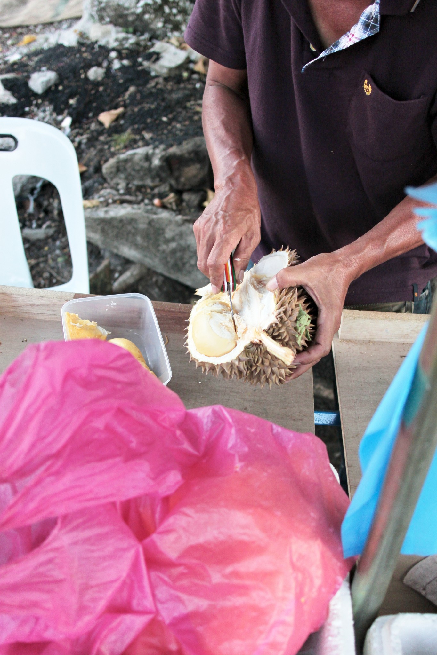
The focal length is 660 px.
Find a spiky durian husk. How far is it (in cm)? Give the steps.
Position in the image: (280, 332)
Endpoints: (241, 379), (306, 295)
Size in the image = √((306 - 241)² + (379 - 295)²) = 106 px
Physical size ≈ 14.3 cm
Distance = focal length × physical size / size in the image = 660 × 14.3 / 106 = 89.0 cm
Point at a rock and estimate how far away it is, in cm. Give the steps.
Position in the image: (148, 238)
Endpoints: (85, 211), (207, 280)
Size in the image = √((207 - 85)² + (280 - 211)²) = 140 px
Physical size ≈ 38.3 cm
Distance = focal length × physical size / size in the image = 660 × 38.3 / 140 = 180.6 cm
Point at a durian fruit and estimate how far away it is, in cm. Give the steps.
Position in the image: (252, 326)
Endpoints: (202, 369), (301, 288)
Size in the image = √((301 - 202)² + (369 - 288)²) = 128 px
Physical size ≈ 17.4 cm
Distance = focal length × physical size / size in the image = 660 × 17.4 / 128 = 89.7 cm
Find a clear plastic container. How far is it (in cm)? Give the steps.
Position in the image: (127, 325)
Endpoints: (76, 298), (170, 368)
Size in the image = √((170 - 76)² + (368 - 298)²) = 117 px
Physical size ≈ 17.5 cm
Distance = focal length × physical size / size in the image = 660 × 17.5 / 117 = 98.7 cm
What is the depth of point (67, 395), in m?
0.583
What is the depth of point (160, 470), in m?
0.608
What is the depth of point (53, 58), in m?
2.148
